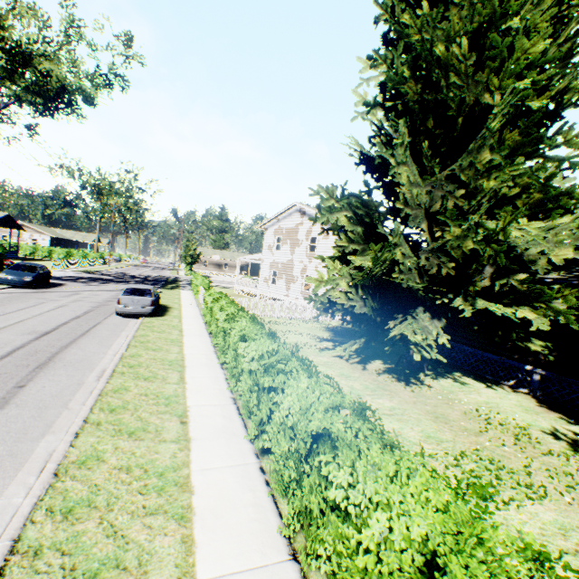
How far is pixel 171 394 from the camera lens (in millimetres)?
7242

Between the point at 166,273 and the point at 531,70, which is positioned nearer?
the point at 531,70

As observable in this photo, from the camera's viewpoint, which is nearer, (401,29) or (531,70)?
(531,70)

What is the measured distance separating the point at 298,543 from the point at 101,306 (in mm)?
18056

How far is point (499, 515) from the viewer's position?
4.79 meters

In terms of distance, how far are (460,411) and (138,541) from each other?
29.0 feet

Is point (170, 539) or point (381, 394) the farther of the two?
point (381, 394)

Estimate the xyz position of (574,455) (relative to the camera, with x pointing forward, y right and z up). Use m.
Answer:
(6.97, 6.87, -4.00)

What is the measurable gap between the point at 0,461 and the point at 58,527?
80.5 inches

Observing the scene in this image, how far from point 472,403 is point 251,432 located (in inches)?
303

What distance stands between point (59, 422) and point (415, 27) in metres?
14.3

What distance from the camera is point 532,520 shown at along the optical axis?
4.76m

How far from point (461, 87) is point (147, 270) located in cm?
5831

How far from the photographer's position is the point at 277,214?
97.1ft

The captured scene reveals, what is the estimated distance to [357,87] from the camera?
1357 centimetres

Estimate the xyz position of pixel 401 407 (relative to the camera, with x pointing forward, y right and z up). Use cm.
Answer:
(852, 329, -348)

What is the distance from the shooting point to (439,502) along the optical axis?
249cm

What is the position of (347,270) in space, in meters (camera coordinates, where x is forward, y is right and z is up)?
(11.41, 2.30, 0.73)

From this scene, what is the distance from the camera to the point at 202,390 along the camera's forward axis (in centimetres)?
773

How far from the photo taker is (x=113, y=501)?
3971 mm

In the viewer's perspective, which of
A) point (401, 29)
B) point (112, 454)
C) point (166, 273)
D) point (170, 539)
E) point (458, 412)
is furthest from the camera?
point (166, 273)

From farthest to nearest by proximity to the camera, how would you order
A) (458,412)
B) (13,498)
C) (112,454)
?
(458,412) > (112,454) > (13,498)

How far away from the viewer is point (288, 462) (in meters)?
4.30
